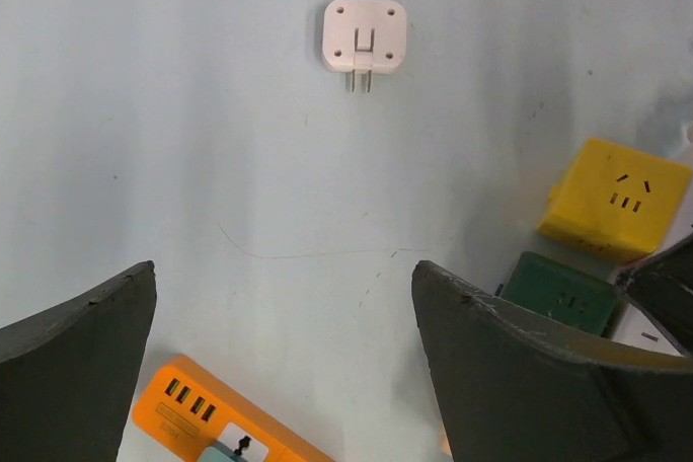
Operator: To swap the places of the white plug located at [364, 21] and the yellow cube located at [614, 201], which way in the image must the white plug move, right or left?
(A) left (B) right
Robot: B
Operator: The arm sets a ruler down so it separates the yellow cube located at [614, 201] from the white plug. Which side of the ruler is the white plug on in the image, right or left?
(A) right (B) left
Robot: B
